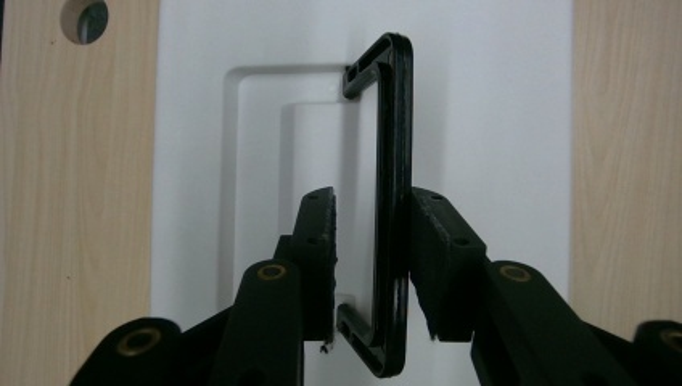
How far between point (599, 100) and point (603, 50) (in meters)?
0.04

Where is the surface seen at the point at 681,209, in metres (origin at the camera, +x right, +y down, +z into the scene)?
(0.252, 0.012, 0.257)

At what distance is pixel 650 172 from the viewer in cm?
26.0

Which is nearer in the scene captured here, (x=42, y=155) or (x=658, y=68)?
(x=658, y=68)

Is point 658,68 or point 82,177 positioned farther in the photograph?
point 82,177

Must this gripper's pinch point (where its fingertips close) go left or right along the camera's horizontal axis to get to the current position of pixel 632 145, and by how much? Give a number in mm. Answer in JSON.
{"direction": "right", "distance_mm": 211}

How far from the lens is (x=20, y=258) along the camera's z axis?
0.33 m

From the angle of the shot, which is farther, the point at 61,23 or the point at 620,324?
the point at 61,23

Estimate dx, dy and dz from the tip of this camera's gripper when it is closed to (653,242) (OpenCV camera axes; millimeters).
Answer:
(224, 29, 146)

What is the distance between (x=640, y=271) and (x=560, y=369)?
28.8cm

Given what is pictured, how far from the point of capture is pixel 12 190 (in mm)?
329

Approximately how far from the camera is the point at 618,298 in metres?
0.26

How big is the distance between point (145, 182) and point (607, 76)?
39.0 centimetres

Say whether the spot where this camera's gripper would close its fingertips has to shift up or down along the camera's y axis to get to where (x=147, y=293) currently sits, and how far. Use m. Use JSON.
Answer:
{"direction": "down", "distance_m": 0.082}

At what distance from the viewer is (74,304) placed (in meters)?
0.32

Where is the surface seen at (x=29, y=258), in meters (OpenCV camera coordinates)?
(-0.293, 0.061, 0.326)

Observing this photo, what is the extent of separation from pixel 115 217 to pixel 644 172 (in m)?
0.44

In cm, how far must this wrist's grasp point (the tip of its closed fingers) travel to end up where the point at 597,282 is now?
24.6

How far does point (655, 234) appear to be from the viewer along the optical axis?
10.20 inches

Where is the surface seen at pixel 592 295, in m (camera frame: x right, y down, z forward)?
(0.192, 0.078, 0.264)

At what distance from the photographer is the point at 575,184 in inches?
10.48

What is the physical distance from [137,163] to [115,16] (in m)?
0.14

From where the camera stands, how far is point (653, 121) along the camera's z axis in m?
0.26

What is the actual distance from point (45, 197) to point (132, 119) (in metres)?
0.11

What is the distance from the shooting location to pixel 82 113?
1.050 ft
